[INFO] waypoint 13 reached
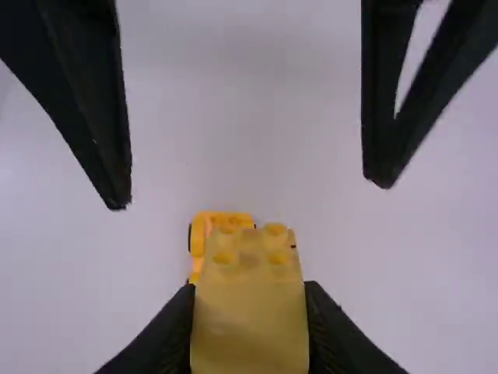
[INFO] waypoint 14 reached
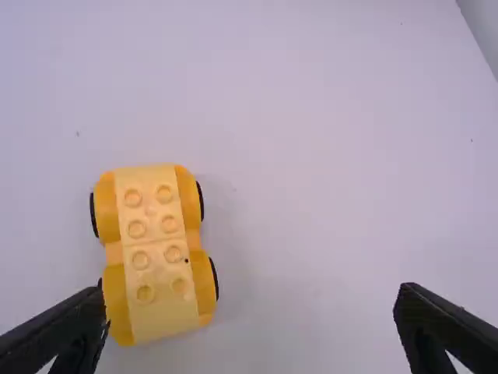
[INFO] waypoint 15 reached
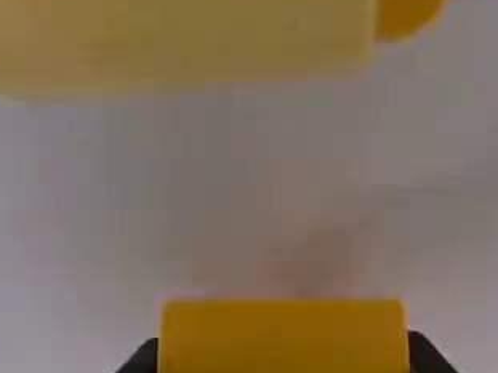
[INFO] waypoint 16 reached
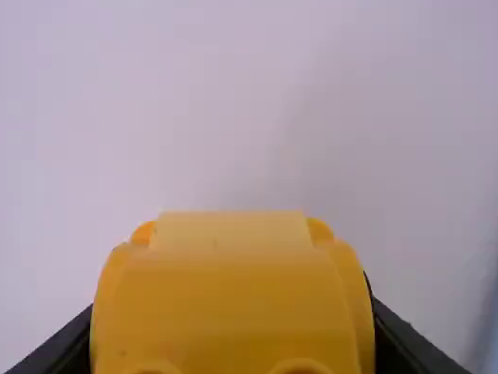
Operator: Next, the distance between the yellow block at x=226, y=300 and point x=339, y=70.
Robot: 0.176 m.
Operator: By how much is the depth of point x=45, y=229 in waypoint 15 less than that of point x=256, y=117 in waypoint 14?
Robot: 0.130 m.
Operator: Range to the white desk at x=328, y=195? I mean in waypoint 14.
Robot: 0.237 m.
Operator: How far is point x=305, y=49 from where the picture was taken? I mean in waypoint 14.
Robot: 0.277 m.
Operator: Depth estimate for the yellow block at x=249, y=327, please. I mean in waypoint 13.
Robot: 0.080 m.
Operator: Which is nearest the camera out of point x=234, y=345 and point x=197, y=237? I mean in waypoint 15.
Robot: Point x=234, y=345.
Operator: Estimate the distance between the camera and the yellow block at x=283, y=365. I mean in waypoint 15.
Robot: 0.080 m.
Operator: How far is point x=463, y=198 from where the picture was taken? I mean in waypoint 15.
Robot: 0.102 m.
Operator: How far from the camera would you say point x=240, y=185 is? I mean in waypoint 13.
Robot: 0.306 m.
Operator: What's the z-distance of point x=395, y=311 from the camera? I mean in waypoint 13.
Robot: 0.296 m.
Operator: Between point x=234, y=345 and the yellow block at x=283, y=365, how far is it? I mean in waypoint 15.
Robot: 0.007 m.
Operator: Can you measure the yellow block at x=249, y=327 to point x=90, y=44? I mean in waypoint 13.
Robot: 0.089 m.
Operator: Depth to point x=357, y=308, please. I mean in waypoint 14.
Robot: 0.216 m.
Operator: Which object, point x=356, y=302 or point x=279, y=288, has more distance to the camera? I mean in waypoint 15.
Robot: Point x=279, y=288.
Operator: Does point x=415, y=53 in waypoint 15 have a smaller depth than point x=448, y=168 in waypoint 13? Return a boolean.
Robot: True
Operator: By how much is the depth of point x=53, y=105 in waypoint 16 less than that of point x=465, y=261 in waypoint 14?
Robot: 0.065 m.
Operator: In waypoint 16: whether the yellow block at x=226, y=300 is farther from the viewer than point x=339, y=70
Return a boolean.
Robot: False
